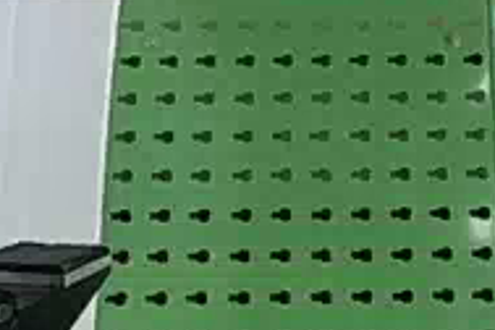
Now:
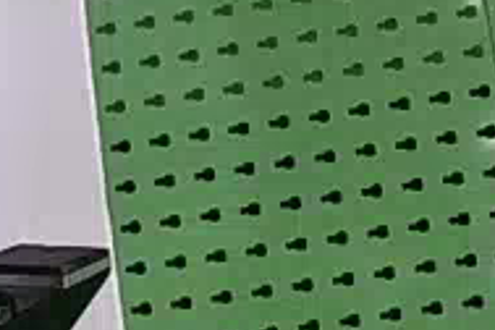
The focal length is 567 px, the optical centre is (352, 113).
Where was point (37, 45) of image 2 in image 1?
[63, 110]
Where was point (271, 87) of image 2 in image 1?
[278, 178]
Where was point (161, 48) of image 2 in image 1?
[178, 124]
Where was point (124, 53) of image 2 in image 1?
[142, 124]
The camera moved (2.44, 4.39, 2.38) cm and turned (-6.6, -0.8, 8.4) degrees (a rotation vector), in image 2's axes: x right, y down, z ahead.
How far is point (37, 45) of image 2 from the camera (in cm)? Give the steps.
Match in image 1: (63, 110)
Lens distortion: small
With the camera's turn undone = (63, 110) rotated by (6.6, 0.8, -8.4) degrees = (70, 87)
Disparity in y = 87 - 45 = 42 px
Pixels from centre = 87 - 113 = -26 px
Depth = (focal length × move down - pixels from centre × move ahead) / disparity = (567 × 4.39 - (-26) × 2.38) / 42 = (2489.13 - (-61.88)) / 42 = 2551.01 / 42 = 60.7 cm
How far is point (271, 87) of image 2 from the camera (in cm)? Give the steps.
Match in image 1: (278, 178)
Lens distortion: small
With the camera's turn undone = (278, 178) rotated by (6.6, 0.8, -8.4) degrees = (292, 122)
Disparity in y = 122 - 87 = 35 px
Pixels from centre = 122 - 113 = 9 px
Depth = (focal length × move down - pixels from centre × move ahead) / disparity = (567 × 4.39 - 9 × 2.38) / 35 = (2489.13 - 21.42) / 35 = 2467.71 / 35 = 70.5 cm
